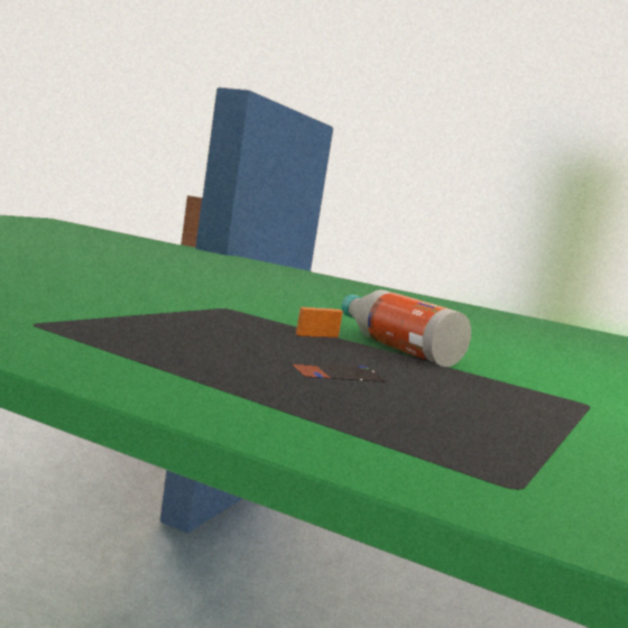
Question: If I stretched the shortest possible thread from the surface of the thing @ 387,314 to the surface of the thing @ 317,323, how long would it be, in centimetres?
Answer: 2

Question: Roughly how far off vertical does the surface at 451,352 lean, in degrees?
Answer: 0

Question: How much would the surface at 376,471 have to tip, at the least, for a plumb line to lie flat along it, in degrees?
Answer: 90

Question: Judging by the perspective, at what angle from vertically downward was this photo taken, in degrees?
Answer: 81

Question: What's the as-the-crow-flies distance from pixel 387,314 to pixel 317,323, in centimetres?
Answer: 8

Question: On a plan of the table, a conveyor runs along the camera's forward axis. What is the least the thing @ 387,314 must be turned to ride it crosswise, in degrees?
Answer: 54

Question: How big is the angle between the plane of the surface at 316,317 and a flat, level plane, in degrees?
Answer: 90

